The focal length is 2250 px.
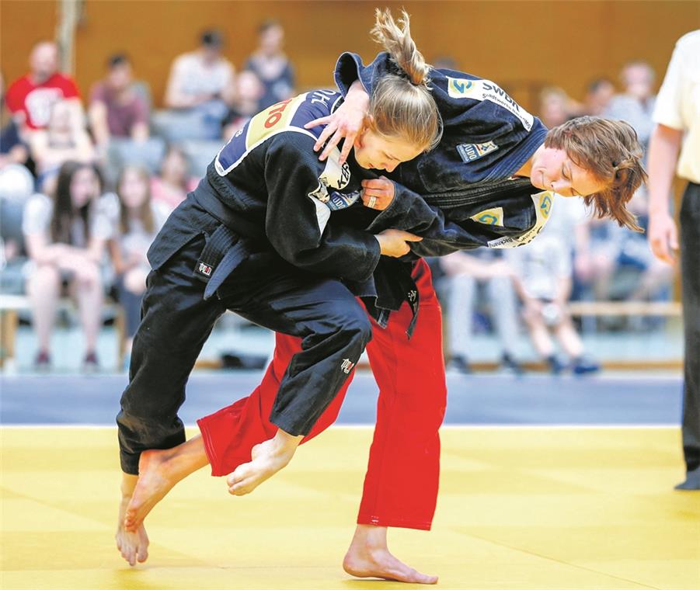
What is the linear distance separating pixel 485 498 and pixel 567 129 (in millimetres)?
2689

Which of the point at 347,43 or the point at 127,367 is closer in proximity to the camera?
the point at 127,367

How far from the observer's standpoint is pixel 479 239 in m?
6.65

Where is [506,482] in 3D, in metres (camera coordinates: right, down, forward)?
(0.65, 0.77, 9.26)

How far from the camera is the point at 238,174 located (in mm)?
6137

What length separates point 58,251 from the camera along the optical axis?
17.0 metres

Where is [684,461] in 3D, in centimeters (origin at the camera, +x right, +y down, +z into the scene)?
(140, 70, 941)

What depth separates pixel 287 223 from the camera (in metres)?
5.80

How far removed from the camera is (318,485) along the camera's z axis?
29.7 ft

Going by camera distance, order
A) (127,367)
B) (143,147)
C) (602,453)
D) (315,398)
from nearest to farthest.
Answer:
(315,398) → (602,453) → (127,367) → (143,147)

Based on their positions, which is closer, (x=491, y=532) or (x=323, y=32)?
(x=491, y=532)

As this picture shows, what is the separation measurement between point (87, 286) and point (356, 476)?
7.76m

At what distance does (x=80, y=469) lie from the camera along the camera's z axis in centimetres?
948

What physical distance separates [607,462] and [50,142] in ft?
32.8

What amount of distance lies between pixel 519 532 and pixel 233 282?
179cm

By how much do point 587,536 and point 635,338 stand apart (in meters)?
14.9

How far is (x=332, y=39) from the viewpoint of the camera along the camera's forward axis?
28109 mm

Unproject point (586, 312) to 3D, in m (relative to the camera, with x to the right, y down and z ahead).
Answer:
(2.03, 0.15, 19.31)

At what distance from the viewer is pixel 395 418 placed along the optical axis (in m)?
6.75

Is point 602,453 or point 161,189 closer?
point 602,453

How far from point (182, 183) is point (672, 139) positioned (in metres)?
9.79

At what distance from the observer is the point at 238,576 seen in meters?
6.34

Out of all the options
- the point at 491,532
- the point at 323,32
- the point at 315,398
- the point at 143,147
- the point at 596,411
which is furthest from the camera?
the point at 323,32
